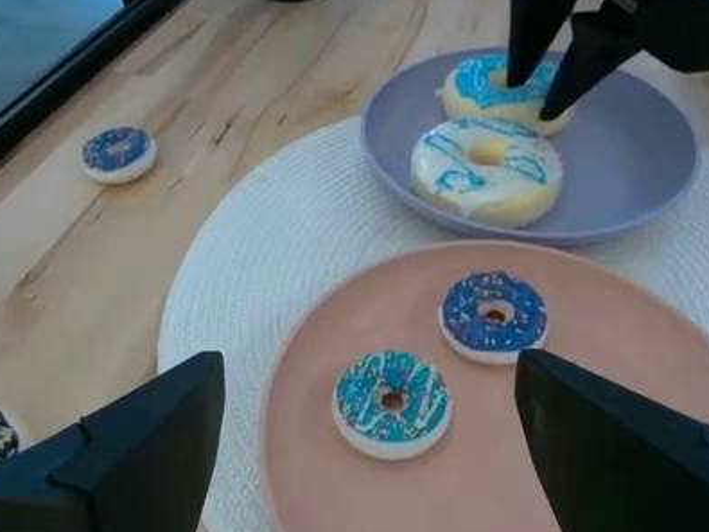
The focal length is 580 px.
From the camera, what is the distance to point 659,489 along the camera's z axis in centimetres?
6.9

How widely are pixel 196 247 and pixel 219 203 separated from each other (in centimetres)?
3.9

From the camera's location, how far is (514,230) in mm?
296

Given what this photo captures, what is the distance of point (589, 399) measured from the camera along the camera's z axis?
3.31 inches

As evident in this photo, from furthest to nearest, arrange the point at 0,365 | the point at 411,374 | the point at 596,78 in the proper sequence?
the point at 596,78 → the point at 0,365 → the point at 411,374

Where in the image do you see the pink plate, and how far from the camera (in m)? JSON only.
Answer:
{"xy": [507, 498], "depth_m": 0.224}

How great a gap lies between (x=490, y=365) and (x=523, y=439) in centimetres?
3.6

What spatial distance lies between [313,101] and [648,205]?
240 millimetres

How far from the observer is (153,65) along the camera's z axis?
1.591 ft

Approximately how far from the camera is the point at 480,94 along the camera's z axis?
1.224 ft

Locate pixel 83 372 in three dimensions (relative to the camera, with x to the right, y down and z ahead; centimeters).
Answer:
(-13.2, 5.2, 27.4)

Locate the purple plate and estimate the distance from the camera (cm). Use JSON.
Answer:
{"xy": [641, 164], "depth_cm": 36.6}

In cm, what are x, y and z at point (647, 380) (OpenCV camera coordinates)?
(12.6, 5.0, 25.7)

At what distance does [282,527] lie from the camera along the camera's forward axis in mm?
198

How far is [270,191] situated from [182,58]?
20.8 cm

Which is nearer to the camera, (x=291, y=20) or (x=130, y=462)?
(x=130, y=462)

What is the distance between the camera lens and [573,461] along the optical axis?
8.7 centimetres

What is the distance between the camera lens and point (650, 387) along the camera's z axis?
25.5 centimetres

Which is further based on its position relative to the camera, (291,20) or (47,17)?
(47,17)
